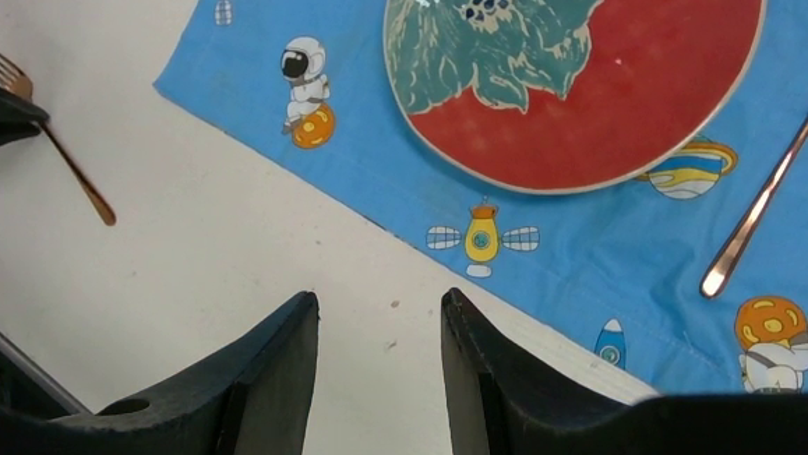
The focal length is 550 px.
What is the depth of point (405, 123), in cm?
37.2
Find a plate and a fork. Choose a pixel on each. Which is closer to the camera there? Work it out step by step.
Plate: pixel (570, 31), depth ≈ 33.4 cm
Fork: pixel (9, 76), depth ≈ 48.4 cm
Comparison: 33.4 < 48.4
Closer to the camera: plate
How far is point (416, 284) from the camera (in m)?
0.362
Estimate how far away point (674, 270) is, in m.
0.310
